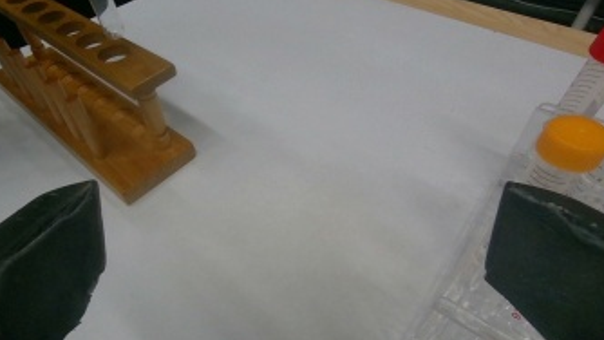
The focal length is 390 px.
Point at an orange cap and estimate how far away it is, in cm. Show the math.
Location: (575, 141)
Opposite edges: (561, 169), (586, 119)
Size in the image = sqrt((586 - 561)^2 + (169 - 119)^2) = 56 px
True size: about 2.1 cm
Depth = focal length * true size / size in the image = 390 * 2.1 / 56 = 14.6 cm
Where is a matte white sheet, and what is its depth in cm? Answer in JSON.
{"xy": [349, 102], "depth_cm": 35.4}
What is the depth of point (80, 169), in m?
0.317
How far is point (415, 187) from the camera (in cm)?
28.4
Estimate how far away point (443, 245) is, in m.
0.251
